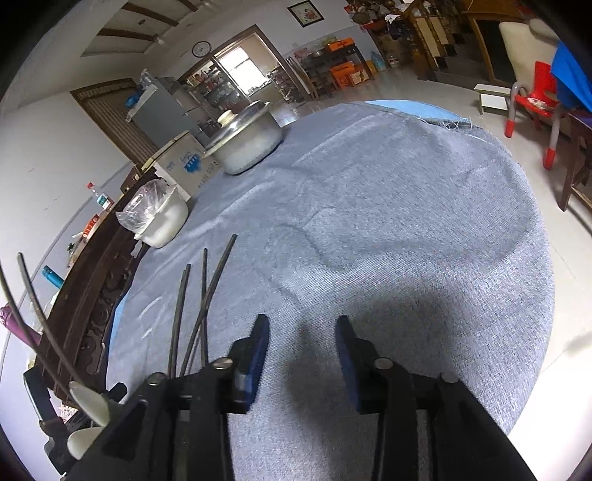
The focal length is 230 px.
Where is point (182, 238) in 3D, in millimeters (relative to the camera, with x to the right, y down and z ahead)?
(-270, -53, 473)

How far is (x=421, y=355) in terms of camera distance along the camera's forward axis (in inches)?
4.48

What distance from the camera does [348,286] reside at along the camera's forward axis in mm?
171

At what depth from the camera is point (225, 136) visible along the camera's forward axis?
1.363 ft

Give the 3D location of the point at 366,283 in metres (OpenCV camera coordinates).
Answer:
(0.049, 0.017, 0.163)

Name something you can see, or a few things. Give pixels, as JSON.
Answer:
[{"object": "chair", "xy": [533, 99]}]

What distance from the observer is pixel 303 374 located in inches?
5.83

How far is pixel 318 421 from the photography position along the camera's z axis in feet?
0.398

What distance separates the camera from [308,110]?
3.017 meters

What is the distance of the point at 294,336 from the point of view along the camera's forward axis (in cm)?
17.2

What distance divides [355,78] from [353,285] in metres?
4.201

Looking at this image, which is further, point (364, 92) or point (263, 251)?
point (364, 92)

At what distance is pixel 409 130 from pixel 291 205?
0.650 feet

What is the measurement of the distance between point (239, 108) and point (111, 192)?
127.34 inches

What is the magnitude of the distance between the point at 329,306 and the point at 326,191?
150 millimetres

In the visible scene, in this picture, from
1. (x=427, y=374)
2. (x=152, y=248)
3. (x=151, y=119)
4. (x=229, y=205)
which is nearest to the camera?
(x=427, y=374)

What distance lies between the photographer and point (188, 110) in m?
2.228

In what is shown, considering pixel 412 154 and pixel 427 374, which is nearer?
pixel 427 374
